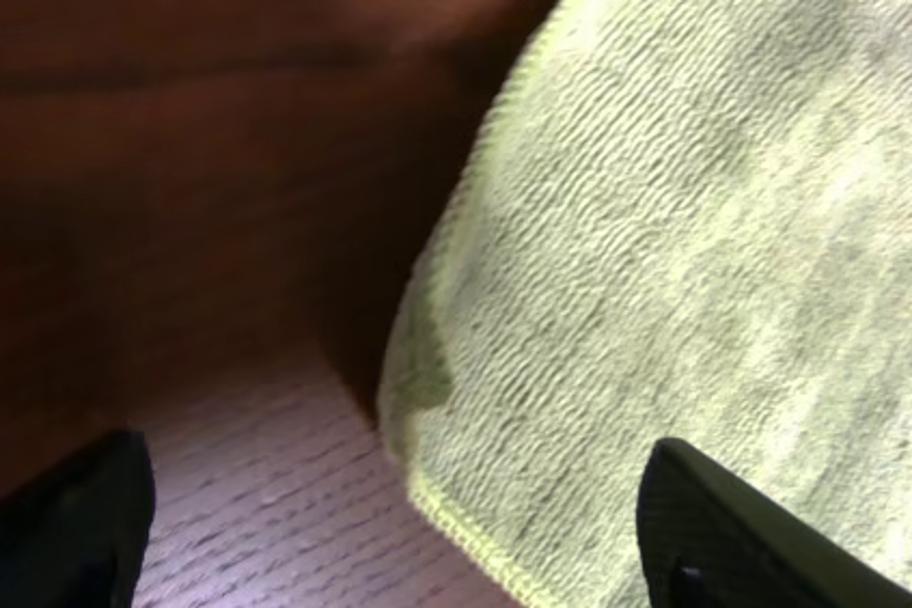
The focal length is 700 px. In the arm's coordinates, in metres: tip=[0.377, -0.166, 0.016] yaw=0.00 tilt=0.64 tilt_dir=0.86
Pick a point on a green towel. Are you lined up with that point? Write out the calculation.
Green towel: at (747, 264)
Where the gripper would land if lowered straight down: (321, 424)
Gap right in the picture ≈ 0.100 m
Gap up in the picture ≈ 0.026 m
Picture right, in the arm's axes = (cos(yaw), sin(yaw)) = (cos(0.00), sin(0.00)) = (1.000, 0.000)
Picture up, in the arm's axes = (-sin(yaw), cos(yaw)) = (0.000, 1.000)
Move = gap right × picture right + gap up × picture up = 0.100 × (1.000, 0.000) + 0.026 × (0.000, 1.000) = (0.100, 0.026) m
Target = tip + move = (0.377, -0.166) + (0.100, 0.026) = (0.477, -0.140) m
Length of the move = √(0.100² + 0.026²) = 0.103 m
Lined up (within 0.02 m)? 0.103 ≥ 0.02, so no
